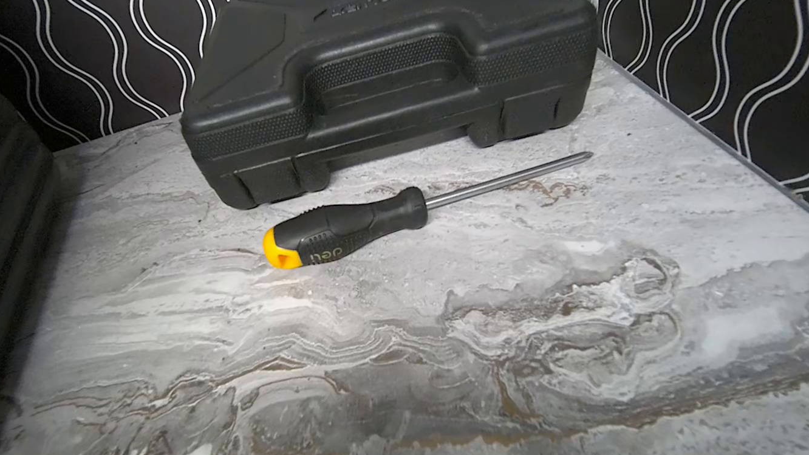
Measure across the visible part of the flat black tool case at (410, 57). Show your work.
Real size ≈ 22.7 cm
Endpoints: (181, 117), (595, 9)
Size in pixels = sqrt((595 - 181)^2 + (117 - 9)^2) = 428 px
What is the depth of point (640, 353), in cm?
16.1
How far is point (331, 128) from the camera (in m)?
0.23
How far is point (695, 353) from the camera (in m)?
0.16
